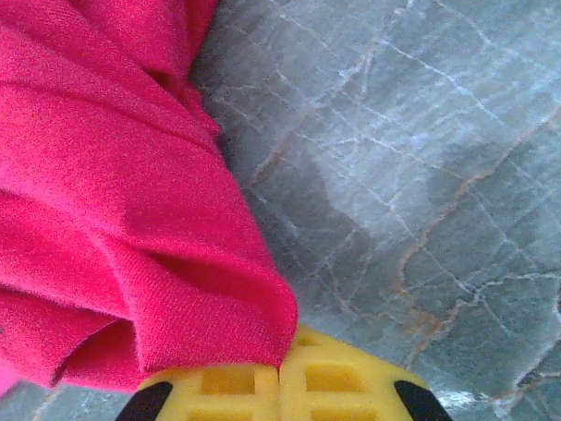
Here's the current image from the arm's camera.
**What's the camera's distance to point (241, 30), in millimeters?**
Around 125 mm

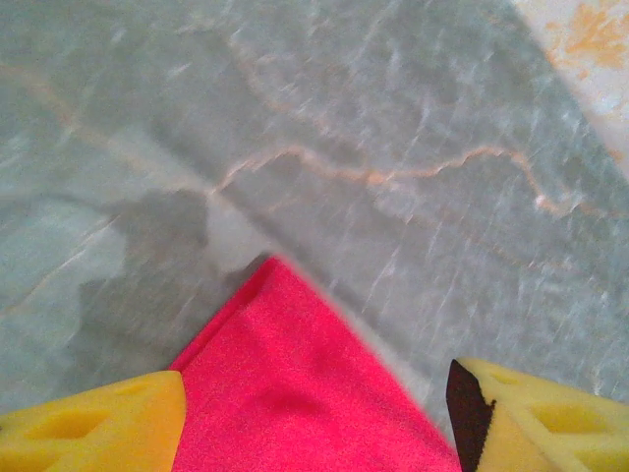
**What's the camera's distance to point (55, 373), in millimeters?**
Around 122 mm

